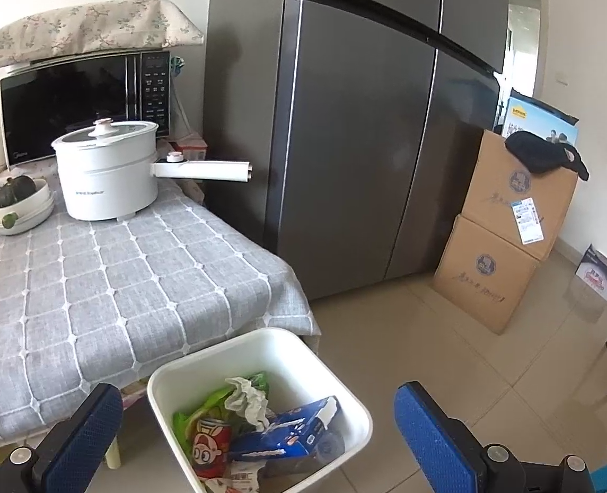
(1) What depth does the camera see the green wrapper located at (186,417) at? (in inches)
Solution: approx. 15.9 inches
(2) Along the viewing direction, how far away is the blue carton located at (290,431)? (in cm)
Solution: approx. 34.9 centimeters
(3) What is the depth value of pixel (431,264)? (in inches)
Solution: approx. 46.3 inches
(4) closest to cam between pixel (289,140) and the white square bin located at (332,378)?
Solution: the white square bin located at (332,378)
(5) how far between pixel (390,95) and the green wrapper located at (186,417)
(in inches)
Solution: approx. 30.5 inches
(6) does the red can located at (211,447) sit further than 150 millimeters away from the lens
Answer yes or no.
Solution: yes
